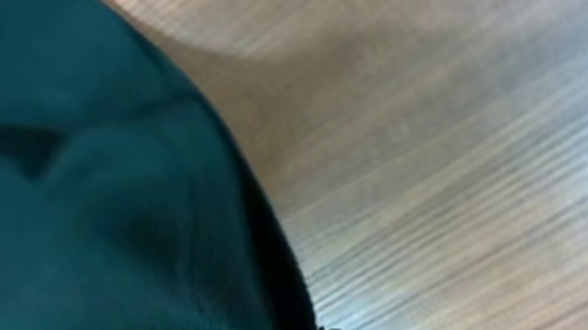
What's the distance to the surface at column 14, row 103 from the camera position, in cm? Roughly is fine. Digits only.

21

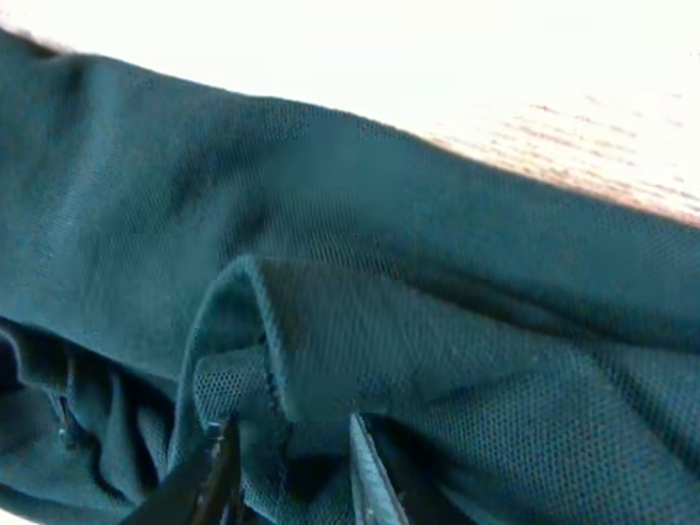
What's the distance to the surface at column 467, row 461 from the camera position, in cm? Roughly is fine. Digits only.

8

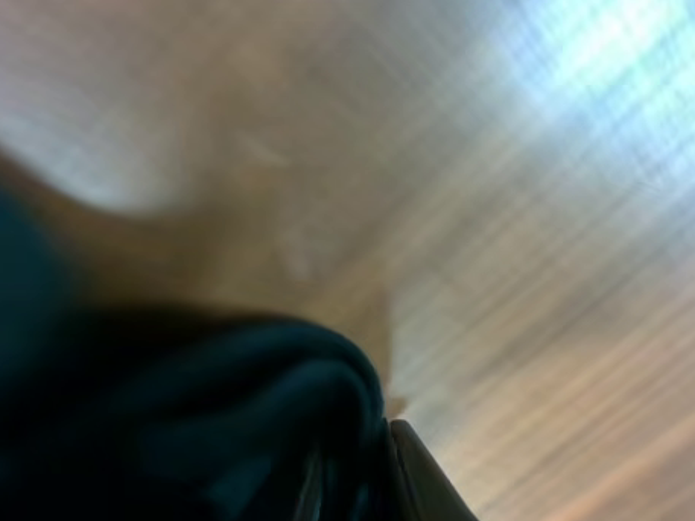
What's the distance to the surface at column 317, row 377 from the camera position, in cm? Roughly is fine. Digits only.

9

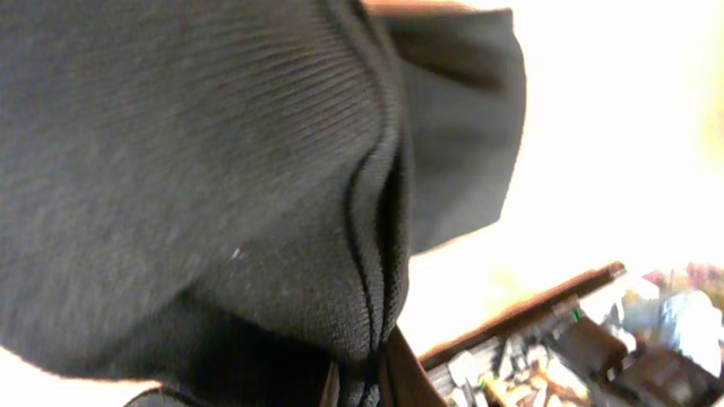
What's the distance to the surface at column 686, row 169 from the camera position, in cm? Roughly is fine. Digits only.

46

